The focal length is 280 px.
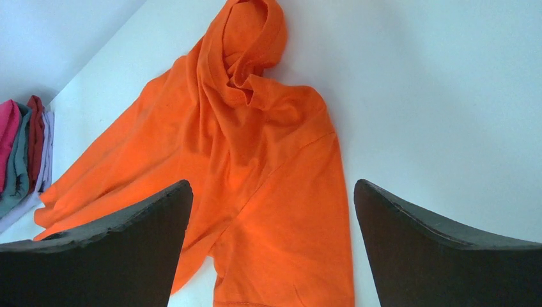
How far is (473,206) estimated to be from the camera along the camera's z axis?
0.209 metres

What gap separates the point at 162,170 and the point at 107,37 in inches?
14.87

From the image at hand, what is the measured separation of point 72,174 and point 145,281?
0.538 m

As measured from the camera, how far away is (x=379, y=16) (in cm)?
27.9

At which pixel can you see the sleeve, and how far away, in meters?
[287, 250], 0.277 meters

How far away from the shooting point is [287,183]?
289 millimetres

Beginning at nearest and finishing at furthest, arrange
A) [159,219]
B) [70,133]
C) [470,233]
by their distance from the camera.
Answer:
1. [470,233]
2. [159,219]
3. [70,133]

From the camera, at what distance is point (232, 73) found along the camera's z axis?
0.345 metres

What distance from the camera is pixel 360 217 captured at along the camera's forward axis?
140mm

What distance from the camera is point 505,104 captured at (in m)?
0.212

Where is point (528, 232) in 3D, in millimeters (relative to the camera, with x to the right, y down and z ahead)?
(179, 55, 191)

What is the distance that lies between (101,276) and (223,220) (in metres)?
0.254

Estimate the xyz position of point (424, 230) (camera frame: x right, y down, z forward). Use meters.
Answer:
(0.044, 0.022, 0.080)

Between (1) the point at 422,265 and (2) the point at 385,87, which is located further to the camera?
(2) the point at 385,87

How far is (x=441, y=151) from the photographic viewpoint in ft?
0.744

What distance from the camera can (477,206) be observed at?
0.208 m

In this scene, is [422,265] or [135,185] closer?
[422,265]

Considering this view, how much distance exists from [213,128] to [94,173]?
0.278 m
